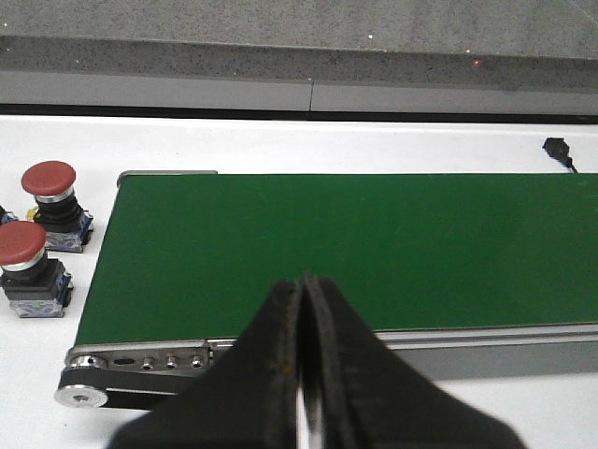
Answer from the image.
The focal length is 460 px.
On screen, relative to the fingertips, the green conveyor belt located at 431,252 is higher.
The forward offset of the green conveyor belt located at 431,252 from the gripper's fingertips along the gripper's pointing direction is 210 millimetres.
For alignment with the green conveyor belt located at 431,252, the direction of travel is right.
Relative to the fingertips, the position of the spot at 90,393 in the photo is lower.
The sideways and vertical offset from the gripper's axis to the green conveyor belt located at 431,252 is 101 millimetres right and 80 millimetres down.
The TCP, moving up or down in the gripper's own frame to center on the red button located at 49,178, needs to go 34 millimetres down.
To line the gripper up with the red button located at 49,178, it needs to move 189 millimetres left.
